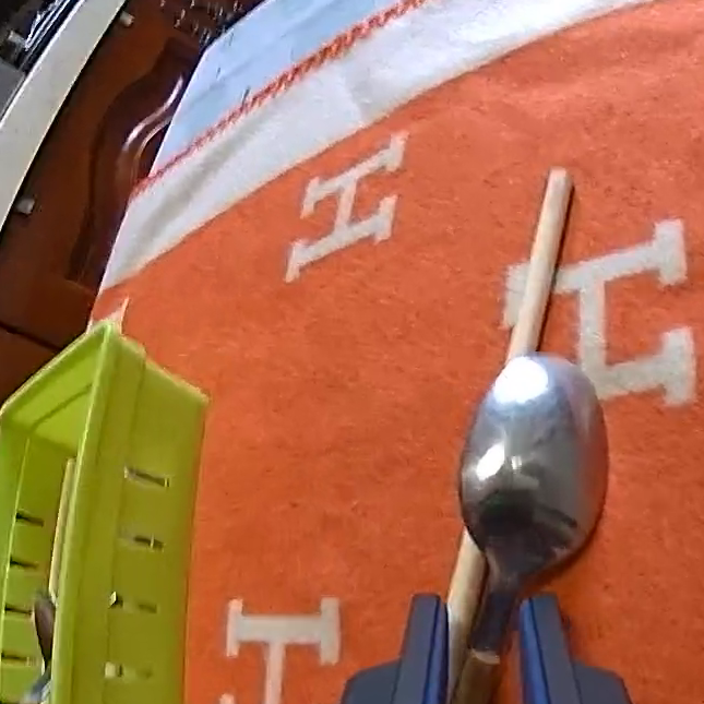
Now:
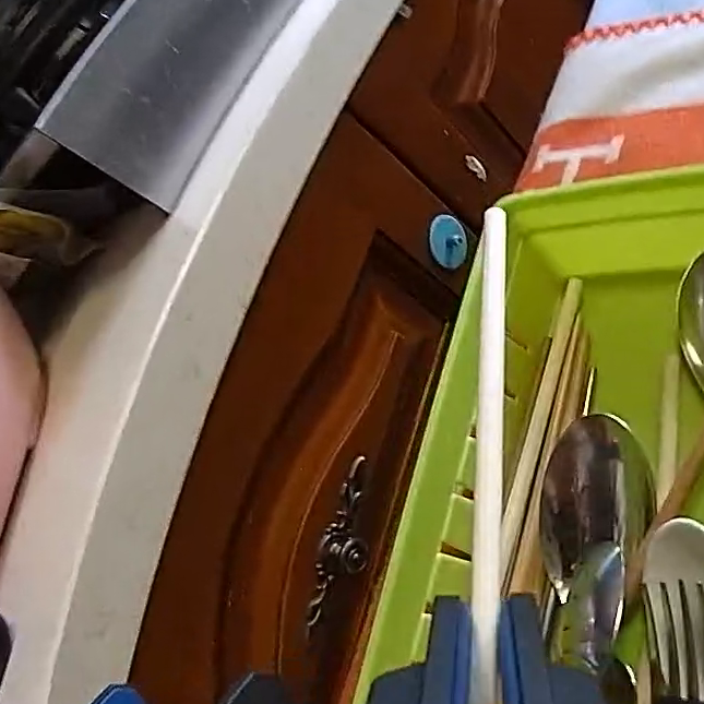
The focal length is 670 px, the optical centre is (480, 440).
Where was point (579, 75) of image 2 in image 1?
[121, 239]
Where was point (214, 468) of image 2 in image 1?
out of view
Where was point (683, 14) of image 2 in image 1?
[195, 143]
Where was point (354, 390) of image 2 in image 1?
hidden
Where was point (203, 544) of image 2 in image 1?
out of view
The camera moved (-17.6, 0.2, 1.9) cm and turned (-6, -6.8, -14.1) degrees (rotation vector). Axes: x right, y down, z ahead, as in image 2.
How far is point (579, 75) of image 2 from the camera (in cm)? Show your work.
Same point in image 1: (121, 239)
Lens distortion: too large to triangulate
Depth by eye ≈ 31.2 cm
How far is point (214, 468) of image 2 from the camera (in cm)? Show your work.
Same point in image 1: out of view, so can't triangulate
Depth by eye ≈ 30.7 cm
